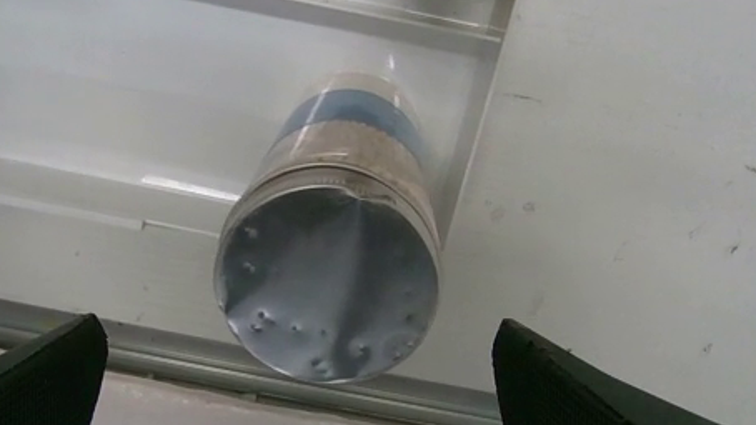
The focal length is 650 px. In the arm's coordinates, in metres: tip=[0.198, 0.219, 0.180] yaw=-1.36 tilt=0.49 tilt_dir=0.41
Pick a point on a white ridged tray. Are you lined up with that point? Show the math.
White ridged tray: at (94, 39)
Where the gripper would land: (306, 304)
Error right in the picture ≈ -0.115 m
Error up in the picture ≈ 0.051 m
Picture right, in the arm's axes = (cos(yaw), sin(yaw)) = (cos(-1.36), sin(-1.36)) = (0.209, -0.978)
Picture up, in the arm's axes = (-sin(yaw), cos(yaw)) = (0.978, 0.209)
Move = error right × picture right + error up × picture up = -0.115 × (0.209, -0.978) + 0.051 × (0.978, 0.209) = (0.026, 0.123) m
New position = tip + move = (0.198, 0.219) + (0.026, 0.123) = (0.224, 0.342) m
Distance to move = √(0.026² + 0.123²) = 0.126 m
Lined up (within 0.02 m)? 0.126 ≥ 0.02, so no
